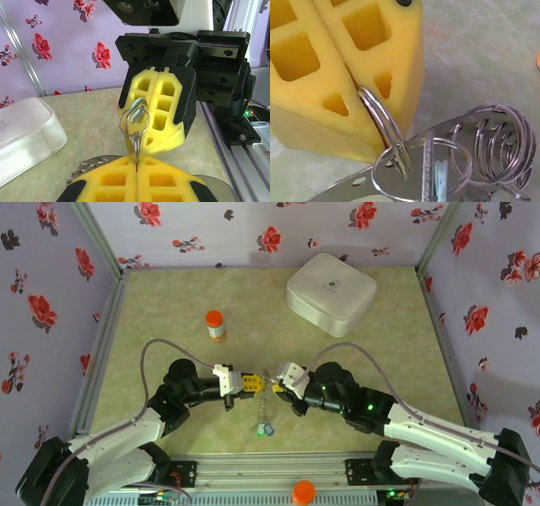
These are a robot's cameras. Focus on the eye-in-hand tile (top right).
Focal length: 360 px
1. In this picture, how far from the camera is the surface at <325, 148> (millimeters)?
94 mm.
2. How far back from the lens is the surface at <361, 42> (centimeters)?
10 cm.
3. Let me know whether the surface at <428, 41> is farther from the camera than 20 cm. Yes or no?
Yes.
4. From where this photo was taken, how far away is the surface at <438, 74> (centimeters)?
41 cm.
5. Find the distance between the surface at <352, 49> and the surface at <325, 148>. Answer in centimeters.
3 cm.
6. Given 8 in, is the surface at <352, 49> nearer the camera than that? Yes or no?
Yes.
